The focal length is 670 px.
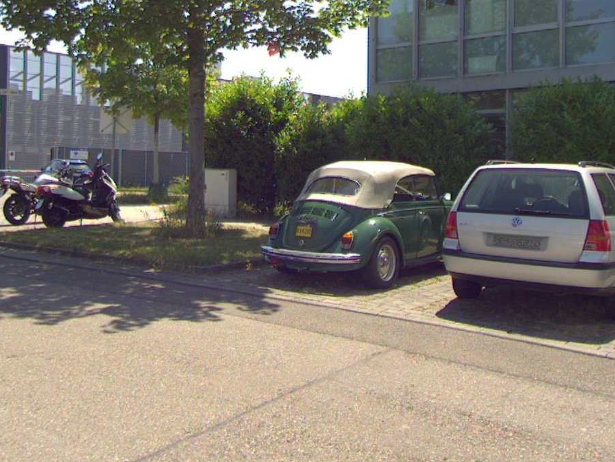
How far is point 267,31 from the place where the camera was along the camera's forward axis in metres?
11.1

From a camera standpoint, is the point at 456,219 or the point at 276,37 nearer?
the point at 456,219

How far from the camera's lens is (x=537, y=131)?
43.7ft

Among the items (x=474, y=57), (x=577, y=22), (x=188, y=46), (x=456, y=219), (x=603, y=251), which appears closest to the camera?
(x=603, y=251)

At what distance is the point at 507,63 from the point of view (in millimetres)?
16630

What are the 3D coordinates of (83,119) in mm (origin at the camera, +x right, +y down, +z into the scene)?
(-16499, -7777, 47442)

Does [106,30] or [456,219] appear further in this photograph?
[106,30]

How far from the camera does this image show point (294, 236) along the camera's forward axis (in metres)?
8.04

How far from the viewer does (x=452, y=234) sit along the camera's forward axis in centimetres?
691

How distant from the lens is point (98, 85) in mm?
21256

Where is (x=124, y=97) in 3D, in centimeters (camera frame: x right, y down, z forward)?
(-596, -412, 2104)

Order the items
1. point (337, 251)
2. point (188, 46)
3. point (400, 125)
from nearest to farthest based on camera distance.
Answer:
1. point (337, 251)
2. point (188, 46)
3. point (400, 125)

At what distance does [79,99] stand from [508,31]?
37582 millimetres

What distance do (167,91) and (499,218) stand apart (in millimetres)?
16727

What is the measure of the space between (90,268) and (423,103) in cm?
785

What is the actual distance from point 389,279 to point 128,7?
23.8ft

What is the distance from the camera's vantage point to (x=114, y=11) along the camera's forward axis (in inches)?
415

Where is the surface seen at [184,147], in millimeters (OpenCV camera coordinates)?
(-2157, -1401, 11529)

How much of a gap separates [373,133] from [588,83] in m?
4.16

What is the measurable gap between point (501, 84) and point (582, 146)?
4617 millimetres

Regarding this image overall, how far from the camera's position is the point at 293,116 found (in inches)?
601

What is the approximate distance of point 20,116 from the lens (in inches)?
1720

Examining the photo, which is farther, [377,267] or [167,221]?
[167,221]
